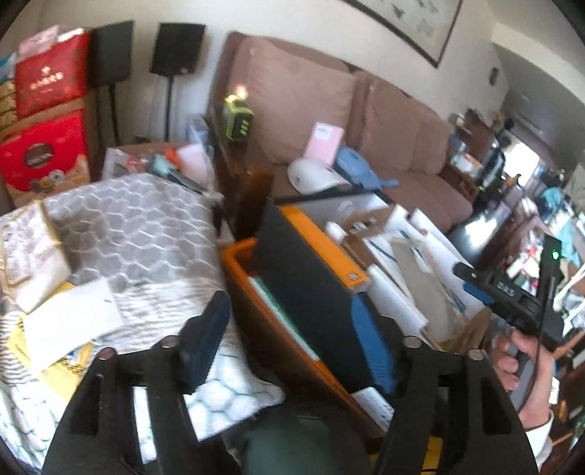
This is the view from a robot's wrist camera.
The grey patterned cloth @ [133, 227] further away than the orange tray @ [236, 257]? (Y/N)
N

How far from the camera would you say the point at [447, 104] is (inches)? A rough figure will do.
66

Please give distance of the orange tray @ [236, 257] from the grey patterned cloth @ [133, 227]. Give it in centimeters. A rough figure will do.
17

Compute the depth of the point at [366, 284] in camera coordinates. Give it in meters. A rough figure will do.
0.24

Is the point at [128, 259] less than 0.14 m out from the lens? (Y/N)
N

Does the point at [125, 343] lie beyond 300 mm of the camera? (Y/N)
N

